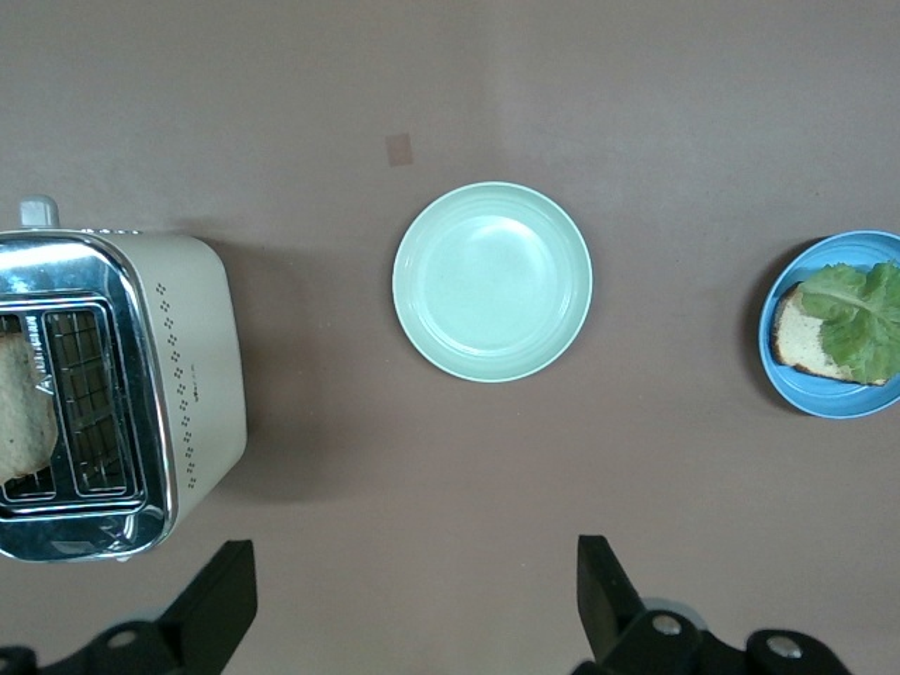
the blue plate at 492,266 real width	0.199 m
the blue plate at 492,266 to the toast slice at 795,329 dist	0.325 m
the toaster distance from viewpoint	0.379 m
